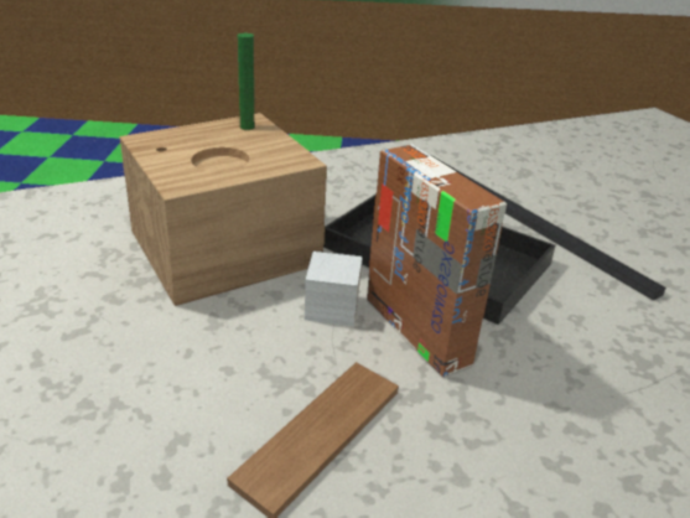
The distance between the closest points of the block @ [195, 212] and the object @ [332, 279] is 2 centimetres.
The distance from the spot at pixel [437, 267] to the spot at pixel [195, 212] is 12 centimetres.
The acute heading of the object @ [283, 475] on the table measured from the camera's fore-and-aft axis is 34 degrees.
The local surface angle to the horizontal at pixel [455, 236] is 90 degrees.
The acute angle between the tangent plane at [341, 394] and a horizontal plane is 0 degrees.
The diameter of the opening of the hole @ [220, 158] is 3 centimetres.
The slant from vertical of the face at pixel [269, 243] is 0 degrees.
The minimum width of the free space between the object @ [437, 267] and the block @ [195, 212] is 4 centimetres.
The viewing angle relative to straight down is 57 degrees.
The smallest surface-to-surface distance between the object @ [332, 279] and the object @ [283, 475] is 3 centimetres.
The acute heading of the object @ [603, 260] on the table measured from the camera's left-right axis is 56 degrees.
